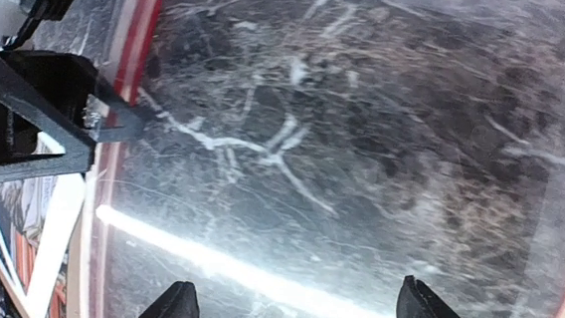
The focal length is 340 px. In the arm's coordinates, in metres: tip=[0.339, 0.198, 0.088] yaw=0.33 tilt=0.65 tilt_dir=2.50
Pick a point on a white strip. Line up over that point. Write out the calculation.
White strip: at (65, 205)
Going straight down, the gripper lands at: (358, 242)
Offset right in the picture: about -0.273 m
Offset up in the picture: about -0.007 m, after correcting for the viewing angle (in raw pixels, the point is above the landing spot)
Picture right, in the arm's axes = (cos(yaw), sin(yaw)) = (cos(0.33), sin(0.33)) = (0.946, 0.324)
Picture up, in the arm's axes = (-sin(yaw), cos(yaw)) = (-0.324, 0.946)
Move = offset right * picture right + offset up * picture up = -0.273 * (0.946, 0.324) + (-0.007) * (-0.324, 0.946) = (-0.256, -0.095) m
New position = tip + move = (0.339, 0.198) + (-0.256, -0.095) = (0.083, 0.103) m
Length of the move = sqrt((-0.256)^2 + (-0.095)^2) = 0.273 m
Already lined up (within 0.02 m)? 0.273 >= 0.02, so no
